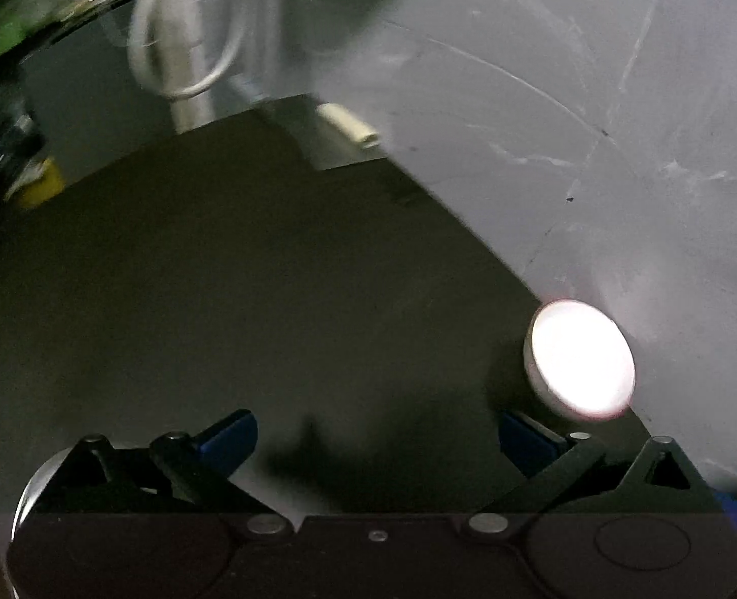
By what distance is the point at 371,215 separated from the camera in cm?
31.6

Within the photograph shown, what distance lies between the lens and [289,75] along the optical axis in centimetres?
47.4

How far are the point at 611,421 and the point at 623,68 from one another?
23.0 cm

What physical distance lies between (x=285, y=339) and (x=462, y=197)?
0.619 feet

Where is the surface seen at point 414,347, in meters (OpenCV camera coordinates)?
(0.030, 0.031, 0.244)

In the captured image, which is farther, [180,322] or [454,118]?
[454,118]

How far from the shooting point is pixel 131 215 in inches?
11.93

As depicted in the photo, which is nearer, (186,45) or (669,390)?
(669,390)

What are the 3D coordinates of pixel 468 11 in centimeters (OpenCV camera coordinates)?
(6.9, -20.7, 20.6)

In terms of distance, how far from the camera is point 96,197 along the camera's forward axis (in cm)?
32.0

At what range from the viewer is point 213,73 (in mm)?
491

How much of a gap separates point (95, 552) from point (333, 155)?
1.222 ft

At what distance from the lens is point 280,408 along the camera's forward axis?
213mm

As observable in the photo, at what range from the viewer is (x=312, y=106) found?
0.42 m

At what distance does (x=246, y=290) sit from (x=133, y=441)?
0.13 meters

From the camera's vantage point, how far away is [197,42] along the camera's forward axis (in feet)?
1.62

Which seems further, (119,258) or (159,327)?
(119,258)

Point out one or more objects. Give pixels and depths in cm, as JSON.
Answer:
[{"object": "dark counter", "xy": [221, 278], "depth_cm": 26.6}, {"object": "grey wall", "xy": [576, 101], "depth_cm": 18.0}]
